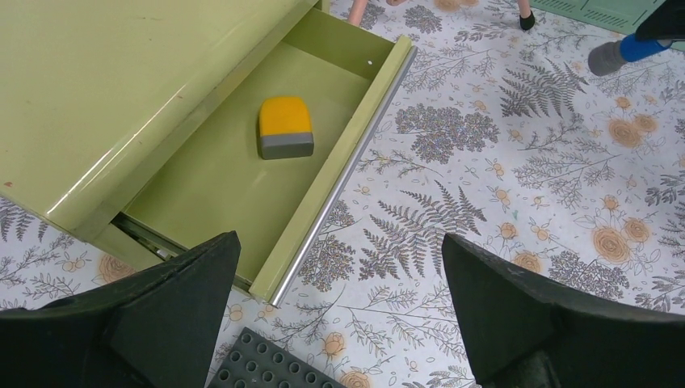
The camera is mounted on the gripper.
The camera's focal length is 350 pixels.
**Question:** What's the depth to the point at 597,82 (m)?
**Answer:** ~0.491 metres

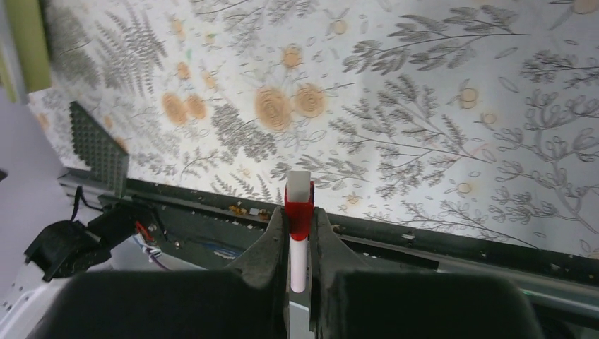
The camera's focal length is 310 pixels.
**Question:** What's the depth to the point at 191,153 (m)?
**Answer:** ~0.386 metres

